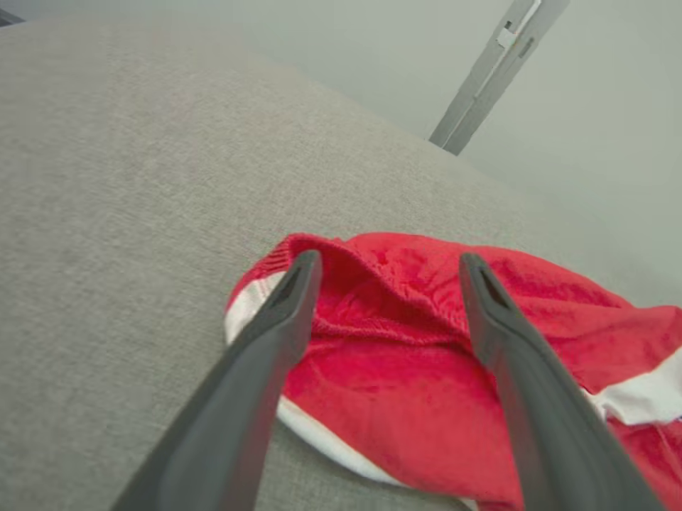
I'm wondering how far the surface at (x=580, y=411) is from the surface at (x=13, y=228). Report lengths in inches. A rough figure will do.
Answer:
around 9 in
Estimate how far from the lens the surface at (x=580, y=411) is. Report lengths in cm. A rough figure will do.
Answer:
around 6 cm
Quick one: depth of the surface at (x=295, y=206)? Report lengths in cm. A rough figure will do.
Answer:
around 23 cm
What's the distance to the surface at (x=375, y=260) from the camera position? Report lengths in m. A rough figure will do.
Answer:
around 0.19 m
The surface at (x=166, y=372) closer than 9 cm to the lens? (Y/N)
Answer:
N
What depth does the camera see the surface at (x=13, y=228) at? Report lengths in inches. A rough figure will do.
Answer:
around 7 in
